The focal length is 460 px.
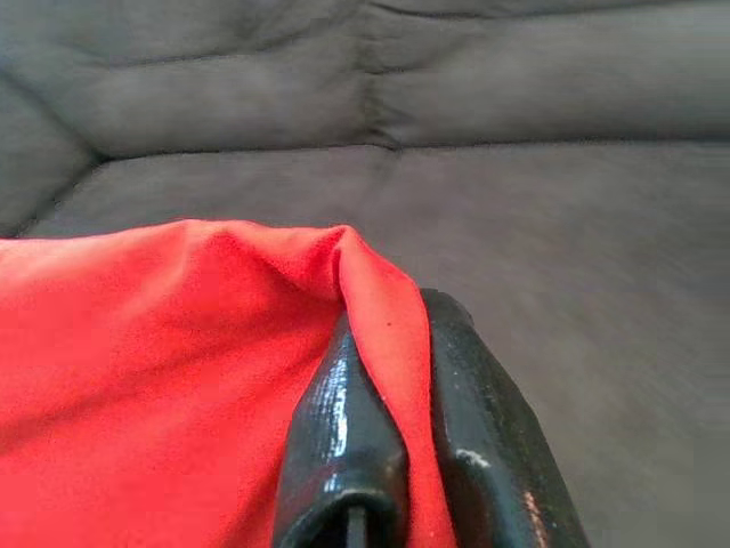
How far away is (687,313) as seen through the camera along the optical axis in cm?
31.8

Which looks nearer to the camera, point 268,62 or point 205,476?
point 205,476

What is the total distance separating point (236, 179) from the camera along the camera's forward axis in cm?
57.5

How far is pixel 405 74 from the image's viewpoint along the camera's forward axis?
53.5cm

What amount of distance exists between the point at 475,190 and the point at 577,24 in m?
0.184

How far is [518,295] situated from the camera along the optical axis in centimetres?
35.7

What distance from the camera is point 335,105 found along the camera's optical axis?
0.579 metres

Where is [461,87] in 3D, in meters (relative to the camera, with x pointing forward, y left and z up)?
(0.512, -0.107, 0.198)

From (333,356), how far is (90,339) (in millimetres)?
68

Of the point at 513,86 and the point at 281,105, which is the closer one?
the point at 513,86

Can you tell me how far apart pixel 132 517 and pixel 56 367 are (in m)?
0.038

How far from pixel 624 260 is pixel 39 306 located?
0.377m

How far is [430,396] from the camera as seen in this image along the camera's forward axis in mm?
61

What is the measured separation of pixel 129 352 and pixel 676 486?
0.283m

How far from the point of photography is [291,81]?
57.3cm

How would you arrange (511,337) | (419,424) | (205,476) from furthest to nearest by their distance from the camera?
1. (511,337)
2. (205,476)
3. (419,424)

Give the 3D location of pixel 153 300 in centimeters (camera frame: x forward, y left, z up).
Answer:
(9.9, 4.5, -0.7)

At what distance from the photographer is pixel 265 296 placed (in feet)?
0.309

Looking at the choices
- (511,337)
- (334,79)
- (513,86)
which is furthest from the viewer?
(334,79)

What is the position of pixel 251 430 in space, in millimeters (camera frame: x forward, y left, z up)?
(91, 22, -32)

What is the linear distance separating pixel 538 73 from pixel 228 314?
0.476 meters

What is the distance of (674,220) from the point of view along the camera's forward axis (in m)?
0.383

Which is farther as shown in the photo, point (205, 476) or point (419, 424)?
point (205, 476)
